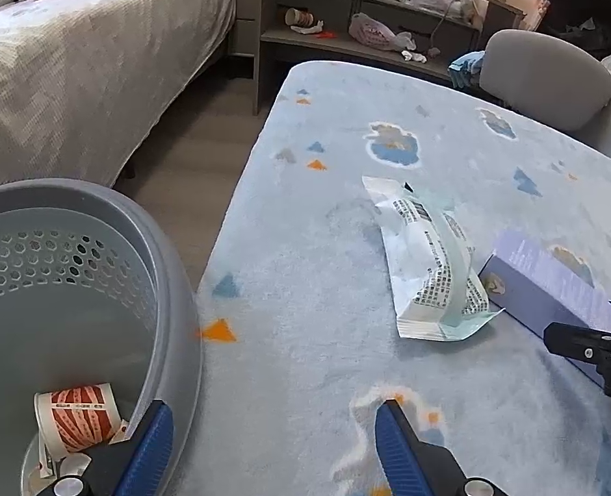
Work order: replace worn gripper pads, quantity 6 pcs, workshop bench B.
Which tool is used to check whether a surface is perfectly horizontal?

A spirit level

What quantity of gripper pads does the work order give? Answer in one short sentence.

The work order gives a quantity of 6 pcs.

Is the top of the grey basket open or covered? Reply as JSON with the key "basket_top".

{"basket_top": "open"}

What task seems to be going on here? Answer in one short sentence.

It looks like items are being tidied away into a basket.

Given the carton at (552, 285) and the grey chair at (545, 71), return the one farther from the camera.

the grey chair

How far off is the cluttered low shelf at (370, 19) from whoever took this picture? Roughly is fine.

118 cm

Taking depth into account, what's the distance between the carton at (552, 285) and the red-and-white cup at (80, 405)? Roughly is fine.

39 cm

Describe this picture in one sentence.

A gripper is over a surface covered in a light blue patterned cloth, with a white packet and a purple box on it, a grey basket to the left, and a bed, a shelf and a chair in the background.

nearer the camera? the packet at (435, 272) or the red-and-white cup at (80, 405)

the packet

